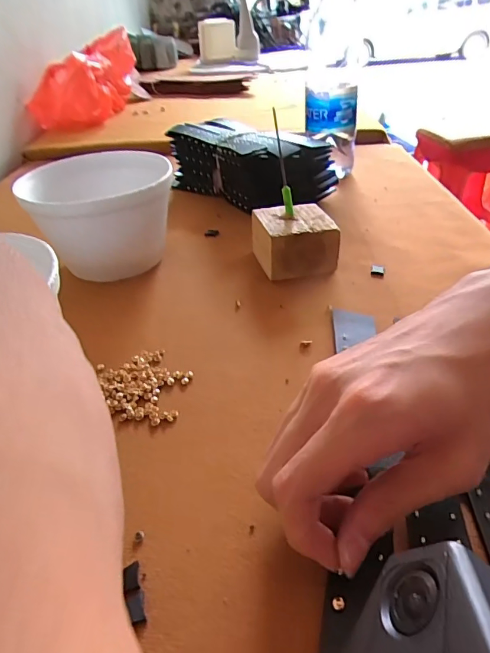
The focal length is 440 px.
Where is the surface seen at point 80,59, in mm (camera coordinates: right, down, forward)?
(-314, -508, 840)

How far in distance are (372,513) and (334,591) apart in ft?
0.112

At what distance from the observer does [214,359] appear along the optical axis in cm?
30.0

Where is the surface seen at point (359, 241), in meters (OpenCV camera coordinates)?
(0.111, -0.083, 0.429)

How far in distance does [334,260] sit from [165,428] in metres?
0.214

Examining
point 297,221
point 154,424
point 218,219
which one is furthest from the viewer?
point 218,219

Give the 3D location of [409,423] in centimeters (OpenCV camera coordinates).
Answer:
(5.8, 3.4, 15.6)

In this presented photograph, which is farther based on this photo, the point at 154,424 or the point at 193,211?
the point at 193,211

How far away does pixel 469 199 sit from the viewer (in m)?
1.786

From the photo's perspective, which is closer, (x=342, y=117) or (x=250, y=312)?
(x=250, y=312)

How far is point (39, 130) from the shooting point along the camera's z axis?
2.777 ft

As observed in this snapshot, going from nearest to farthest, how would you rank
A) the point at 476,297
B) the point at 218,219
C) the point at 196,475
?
the point at 476,297 → the point at 196,475 → the point at 218,219

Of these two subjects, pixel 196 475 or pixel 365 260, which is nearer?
pixel 196 475

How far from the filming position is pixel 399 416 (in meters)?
0.155

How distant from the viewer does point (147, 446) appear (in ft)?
0.794

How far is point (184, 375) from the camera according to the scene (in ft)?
0.923

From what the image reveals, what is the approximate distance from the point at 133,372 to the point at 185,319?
0.071 meters

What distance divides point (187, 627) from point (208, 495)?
57 mm

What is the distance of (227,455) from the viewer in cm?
23.3

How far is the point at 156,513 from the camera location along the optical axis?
209 millimetres

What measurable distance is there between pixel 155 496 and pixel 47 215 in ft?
0.775

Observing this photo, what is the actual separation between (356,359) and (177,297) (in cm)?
21.1

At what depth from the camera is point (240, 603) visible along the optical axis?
6.91 inches
